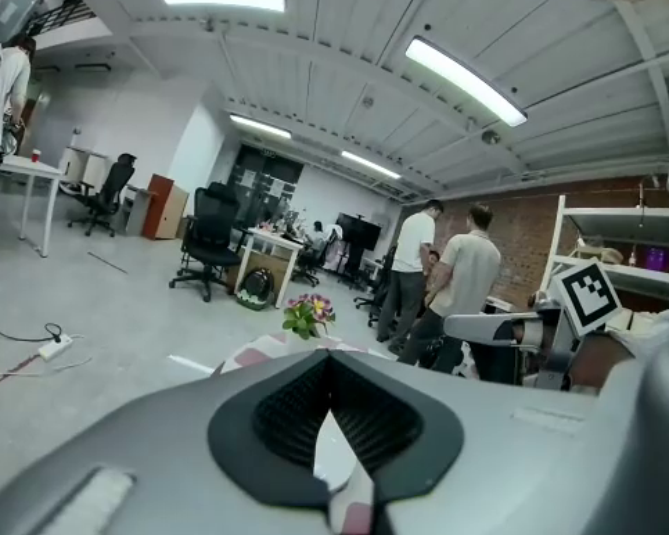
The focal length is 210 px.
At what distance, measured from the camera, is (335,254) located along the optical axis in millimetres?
4023

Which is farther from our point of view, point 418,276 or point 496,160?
point 496,160

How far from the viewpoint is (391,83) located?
171.8 cm

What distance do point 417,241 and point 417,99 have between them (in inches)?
62.50

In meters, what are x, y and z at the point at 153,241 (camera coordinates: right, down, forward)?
(-2.758, -0.348, 2.559)

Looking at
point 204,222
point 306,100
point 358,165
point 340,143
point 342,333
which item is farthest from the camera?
point 358,165

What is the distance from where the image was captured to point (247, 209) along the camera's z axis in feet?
15.556

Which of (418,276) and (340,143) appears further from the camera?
(340,143)

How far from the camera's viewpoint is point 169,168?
2.558m

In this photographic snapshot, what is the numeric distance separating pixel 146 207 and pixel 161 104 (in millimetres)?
1799

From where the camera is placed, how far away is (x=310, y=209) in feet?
16.186

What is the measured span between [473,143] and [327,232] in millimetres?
2789

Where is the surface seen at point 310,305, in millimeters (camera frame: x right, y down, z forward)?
(-48, 78, 424)

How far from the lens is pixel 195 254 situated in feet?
5.474

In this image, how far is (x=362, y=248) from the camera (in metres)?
5.138

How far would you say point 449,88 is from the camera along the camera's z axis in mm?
1638

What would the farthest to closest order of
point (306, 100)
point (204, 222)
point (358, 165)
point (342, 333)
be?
point (358, 165) → point (306, 100) → point (342, 333) → point (204, 222)

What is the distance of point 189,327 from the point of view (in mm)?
1307

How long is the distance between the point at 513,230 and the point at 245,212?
5.283 metres

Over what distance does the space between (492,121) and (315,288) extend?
360.7 cm

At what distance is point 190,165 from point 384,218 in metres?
4.575

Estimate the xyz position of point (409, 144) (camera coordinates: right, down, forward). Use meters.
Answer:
(1.303, -2.092, 3.149)

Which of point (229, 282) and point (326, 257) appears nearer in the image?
point (229, 282)
